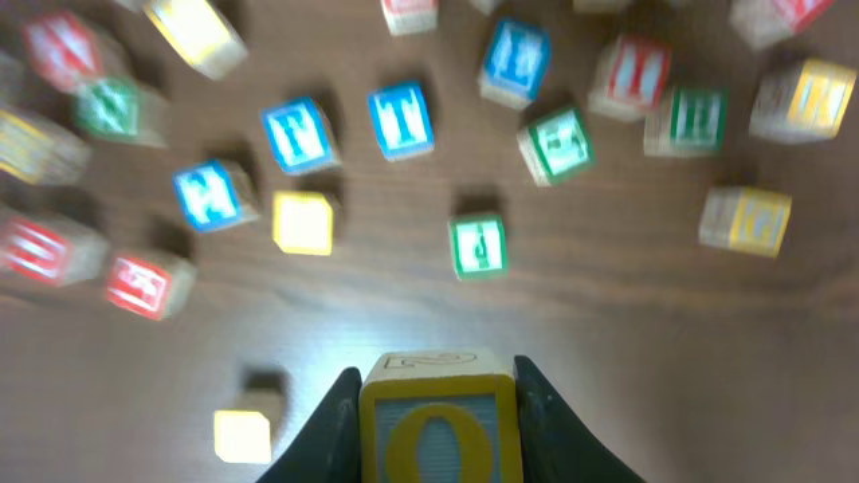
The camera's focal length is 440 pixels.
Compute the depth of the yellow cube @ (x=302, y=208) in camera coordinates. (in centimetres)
24.9
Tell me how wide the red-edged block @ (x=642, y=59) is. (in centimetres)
3.0
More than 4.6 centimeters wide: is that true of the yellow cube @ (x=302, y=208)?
Nope
